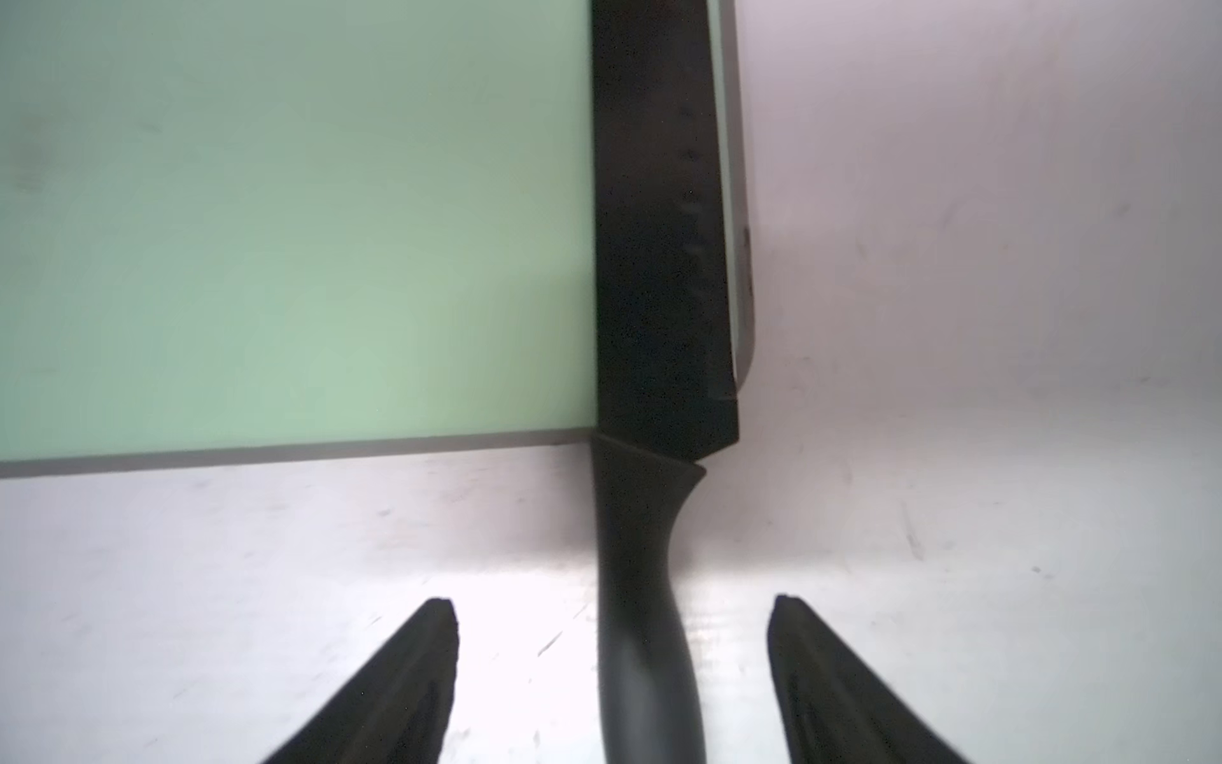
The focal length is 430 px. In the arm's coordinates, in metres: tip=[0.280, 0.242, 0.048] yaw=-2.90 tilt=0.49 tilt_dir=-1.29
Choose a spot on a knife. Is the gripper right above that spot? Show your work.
Knife: at (672, 256)
Going straight down, the gripper lands at: (612, 570)
Error right in the image ≈ 0.018 m
Error up in the image ≈ 0.090 m
Image right, in the arm's axes = (cos(yaw), sin(yaw)) = (cos(-2.90), sin(-2.90)) = (-0.971, -0.239)
Image up, in the arm's axes = (-sin(yaw), cos(yaw)) = (0.239, -0.971)
Move = error right × image right + error up × image up = 0.018 × (-0.971, -0.239) + 0.090 × (0.239, -0.971) = (0.004, -0.092) m
Target = tip + move = (0.280, 0.242) + (0.004, -0.092) = (0.284, 0.150) m
Distance to move = √(0.004² + (-0.092)²) = 0.092 m
Lined up (within 0.02 m)? 0.092 ≥ 0.02, so no
